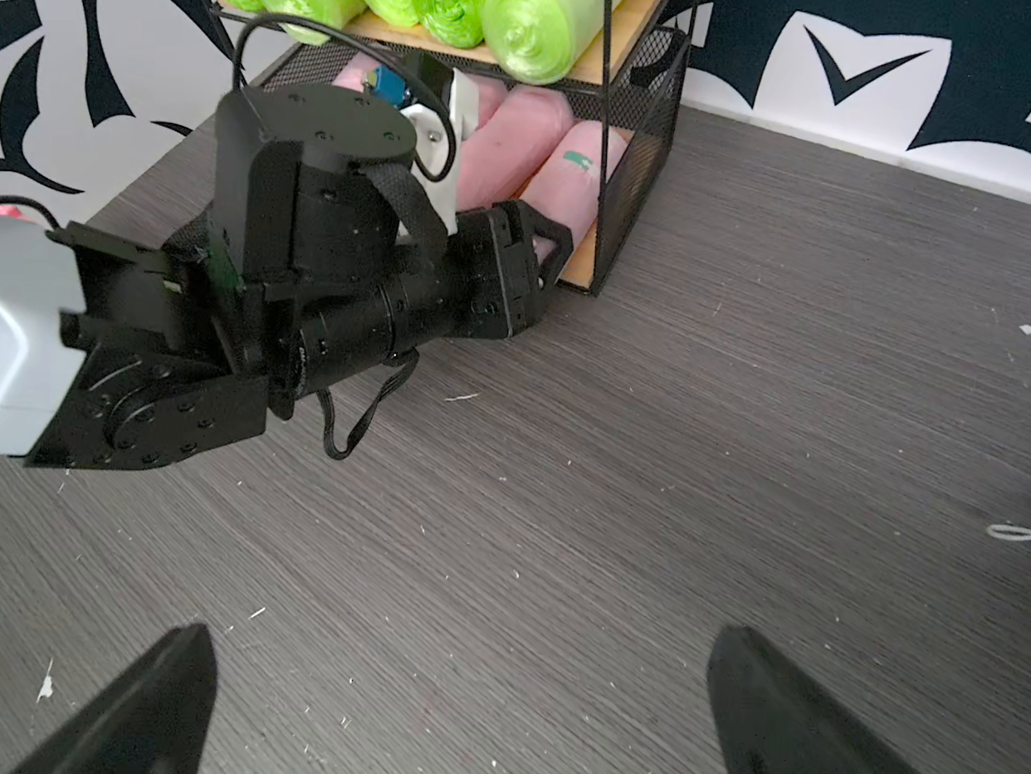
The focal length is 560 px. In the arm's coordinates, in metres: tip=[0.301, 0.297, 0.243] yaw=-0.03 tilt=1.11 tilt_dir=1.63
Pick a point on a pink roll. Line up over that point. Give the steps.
Pink roll: pixel (509, 146)
Going straight down, the gripper lands at: (554, 737)
Gap right in the picture ≈ -0.001 m
Gap up in the picture ≈ 0.339 m
Picture right, in the arm's axes = (cos(yaw), sin(yaw)) = (cos(-0.03), sin(-0.03)) = (1.000, -0.030)
Picture up, in the arm's axes = (-sin(yaw), cos(yaw)) = (0.030, 1.000)
Move = gap right · picture right + gap up · picture up = -0.001 · (1.000, -0.030) + 0.339 · (0.030, 1.000) = (0.009, 0.339) m
Target = tip + move = (0.301, 0.297) + (0.009, 0.339) = (0.310, 0.636) m
Distance to move = √(0.009² + 0.339²) = 0.339 m
Lined up to begin with (within 0.02 m)? 0.339 ≥ 0.02, so no
